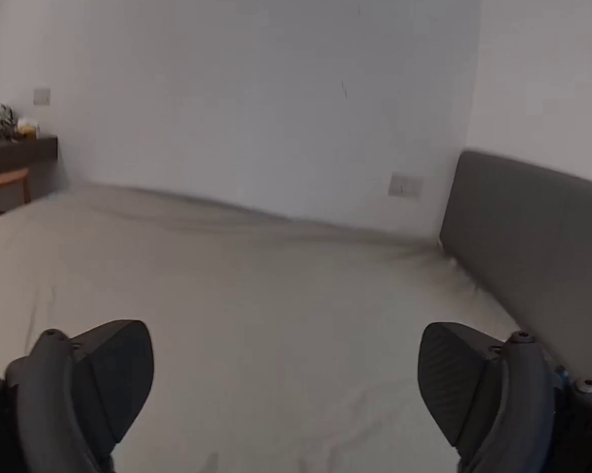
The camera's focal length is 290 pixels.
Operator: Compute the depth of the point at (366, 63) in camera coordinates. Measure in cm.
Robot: The z-distance from the camera to the point at (366, 63) is 113.8 cm.
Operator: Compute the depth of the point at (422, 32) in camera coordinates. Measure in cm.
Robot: The z-distance from the camera to the point at (422, 32) is 106.3 cm.
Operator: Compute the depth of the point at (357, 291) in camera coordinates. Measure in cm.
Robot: The z-distance from the camera to the point at (357, 291) is 90.2 cm.
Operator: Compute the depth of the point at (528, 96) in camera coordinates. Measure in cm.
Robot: The z-distance from the camera to the point at (528, 96) is 78.5 cm.
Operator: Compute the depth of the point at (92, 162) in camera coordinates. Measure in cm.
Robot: The z-distance from the camera to the point at (92, 162) is 132.4 cm.
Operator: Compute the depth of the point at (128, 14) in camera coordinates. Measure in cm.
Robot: The z-distance from the camera to the point at (128, 14) is 100.4 cm.
